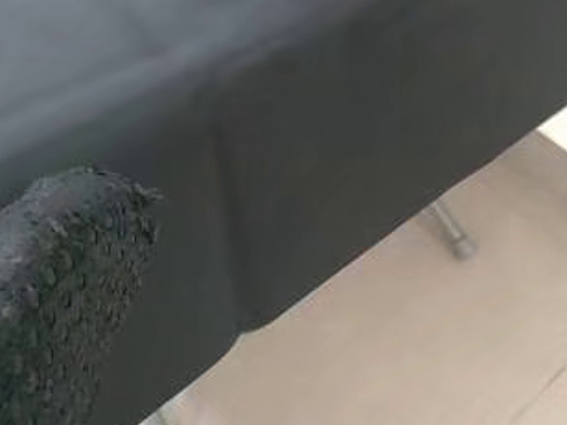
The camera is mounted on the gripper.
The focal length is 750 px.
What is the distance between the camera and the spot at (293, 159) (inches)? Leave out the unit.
8.8
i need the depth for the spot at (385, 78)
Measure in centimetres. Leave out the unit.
22.8
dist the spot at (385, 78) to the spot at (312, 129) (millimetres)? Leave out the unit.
30
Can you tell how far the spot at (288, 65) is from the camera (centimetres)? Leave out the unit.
20.0
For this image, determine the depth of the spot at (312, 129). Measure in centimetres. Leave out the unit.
22.0
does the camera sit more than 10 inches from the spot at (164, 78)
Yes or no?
No.
